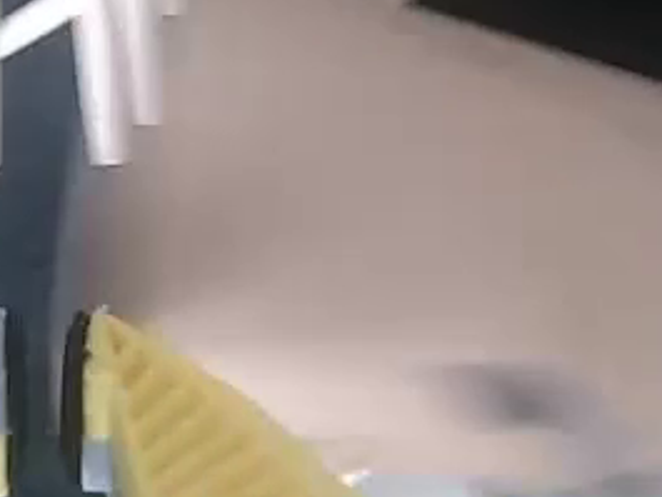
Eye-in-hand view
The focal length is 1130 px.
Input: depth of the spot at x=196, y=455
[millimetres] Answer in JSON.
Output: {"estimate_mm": 112}
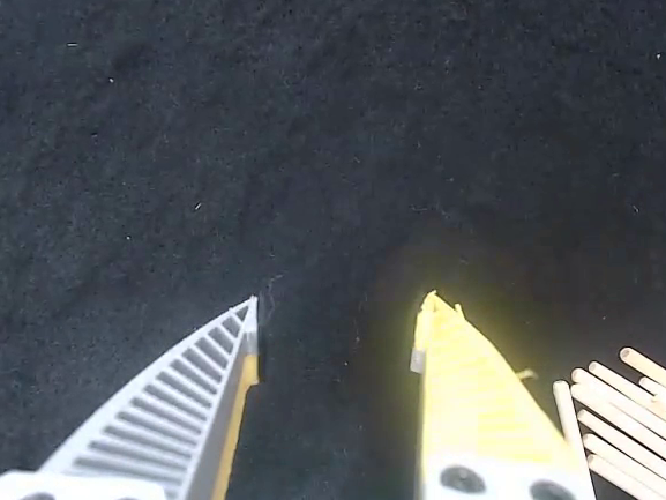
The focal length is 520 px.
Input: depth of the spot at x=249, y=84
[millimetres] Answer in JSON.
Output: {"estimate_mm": 192}
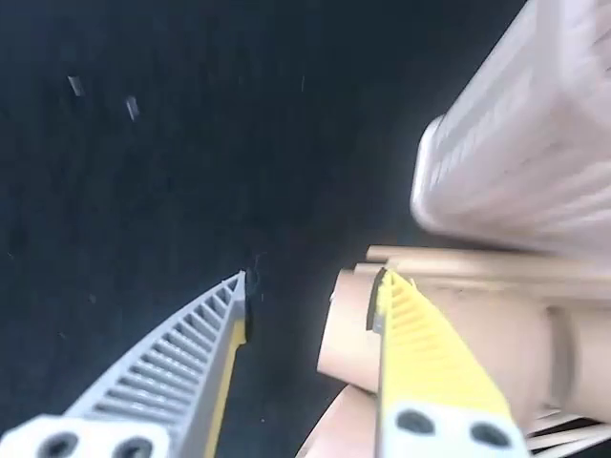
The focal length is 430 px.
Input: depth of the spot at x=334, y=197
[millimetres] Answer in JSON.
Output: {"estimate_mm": 265}
